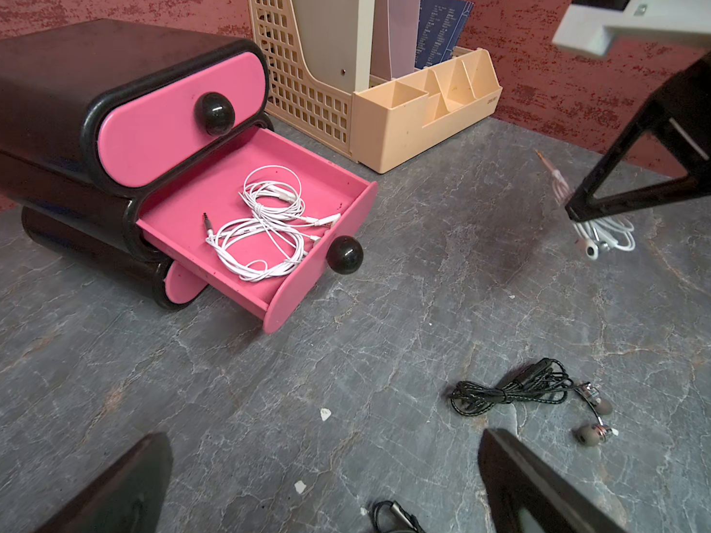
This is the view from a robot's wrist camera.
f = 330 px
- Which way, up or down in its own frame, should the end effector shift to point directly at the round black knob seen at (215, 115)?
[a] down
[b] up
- b
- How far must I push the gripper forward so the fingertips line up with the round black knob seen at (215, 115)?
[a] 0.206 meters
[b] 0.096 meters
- a
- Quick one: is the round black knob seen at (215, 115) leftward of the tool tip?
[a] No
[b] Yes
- b
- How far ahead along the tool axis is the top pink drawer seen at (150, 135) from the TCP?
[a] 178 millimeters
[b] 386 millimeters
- a
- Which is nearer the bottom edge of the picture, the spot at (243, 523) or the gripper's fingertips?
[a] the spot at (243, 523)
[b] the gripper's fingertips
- a
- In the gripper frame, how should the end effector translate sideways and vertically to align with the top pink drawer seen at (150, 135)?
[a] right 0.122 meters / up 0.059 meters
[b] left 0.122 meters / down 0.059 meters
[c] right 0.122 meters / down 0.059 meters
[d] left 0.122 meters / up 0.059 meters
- d
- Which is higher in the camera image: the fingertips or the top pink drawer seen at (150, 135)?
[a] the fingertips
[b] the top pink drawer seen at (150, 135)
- b
